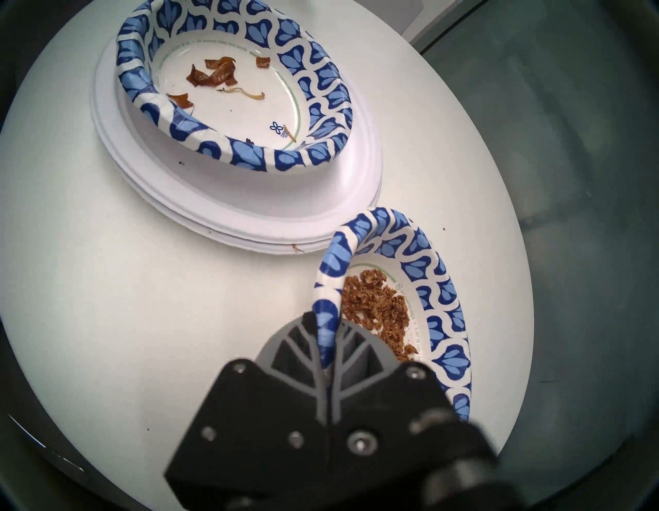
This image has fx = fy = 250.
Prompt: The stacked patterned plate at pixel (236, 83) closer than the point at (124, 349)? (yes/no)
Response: no

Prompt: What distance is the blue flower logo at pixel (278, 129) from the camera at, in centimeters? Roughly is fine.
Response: 21 centimeters

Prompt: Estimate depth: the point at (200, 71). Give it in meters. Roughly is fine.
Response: 0.17 meters

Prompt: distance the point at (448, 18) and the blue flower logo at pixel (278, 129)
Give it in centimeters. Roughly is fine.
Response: 121 centimeters

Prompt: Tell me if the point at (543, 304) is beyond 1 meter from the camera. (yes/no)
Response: no

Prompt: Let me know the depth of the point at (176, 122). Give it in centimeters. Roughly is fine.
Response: 12 centimeters

